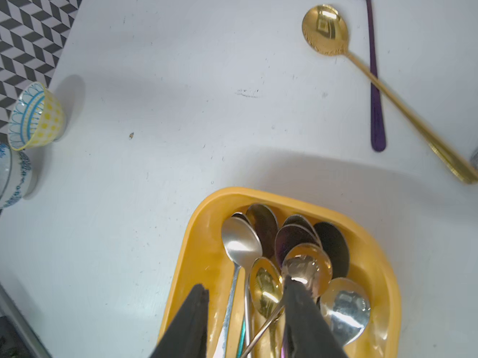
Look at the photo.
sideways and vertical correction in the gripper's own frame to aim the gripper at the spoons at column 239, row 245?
0.7 cm right, 7.7 cm down

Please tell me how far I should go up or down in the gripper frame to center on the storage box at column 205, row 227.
7.1 cm down

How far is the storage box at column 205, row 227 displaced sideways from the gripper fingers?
2.4 cm left

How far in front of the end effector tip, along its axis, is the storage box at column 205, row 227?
11.0 cm

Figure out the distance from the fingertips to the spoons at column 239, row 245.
12.3 cm

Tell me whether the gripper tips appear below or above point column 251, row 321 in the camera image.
above

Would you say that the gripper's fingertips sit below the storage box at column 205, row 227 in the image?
yes

